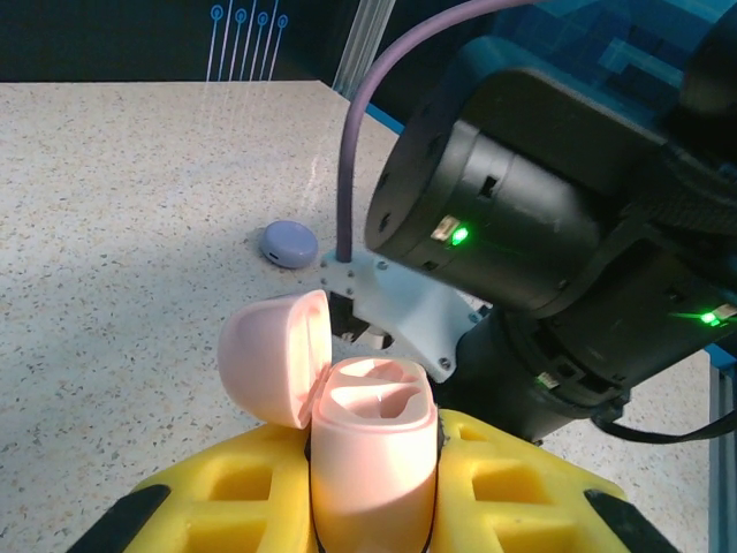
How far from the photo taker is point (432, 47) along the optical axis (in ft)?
2.31

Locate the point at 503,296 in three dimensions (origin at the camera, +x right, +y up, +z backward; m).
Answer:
(0.041, -0.006, -0.134)

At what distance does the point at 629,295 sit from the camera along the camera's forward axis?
13.8cm

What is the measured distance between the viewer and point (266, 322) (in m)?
0.07

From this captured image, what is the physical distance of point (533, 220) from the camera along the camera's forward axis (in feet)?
0.39

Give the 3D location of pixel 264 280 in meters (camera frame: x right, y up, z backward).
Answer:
(-0.083, -0.004, -0.358)

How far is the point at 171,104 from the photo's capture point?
511 millimetres

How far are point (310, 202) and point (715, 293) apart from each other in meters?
0.39

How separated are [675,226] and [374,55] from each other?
0.73 metres

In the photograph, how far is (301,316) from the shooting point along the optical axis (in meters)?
0.08

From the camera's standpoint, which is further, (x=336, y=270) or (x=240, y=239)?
(x=240, y=239)

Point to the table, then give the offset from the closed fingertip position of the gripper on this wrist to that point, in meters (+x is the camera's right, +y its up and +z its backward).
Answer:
(104, 265), offset (-0.185, 0.041, -0.217)

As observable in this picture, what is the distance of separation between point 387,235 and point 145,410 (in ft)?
0.65

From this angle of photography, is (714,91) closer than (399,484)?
No

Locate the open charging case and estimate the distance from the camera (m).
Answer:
(374, 444), 0.066 m

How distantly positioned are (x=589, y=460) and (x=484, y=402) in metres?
0.22

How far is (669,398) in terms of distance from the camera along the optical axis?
1.472 ft

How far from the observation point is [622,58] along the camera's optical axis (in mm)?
564
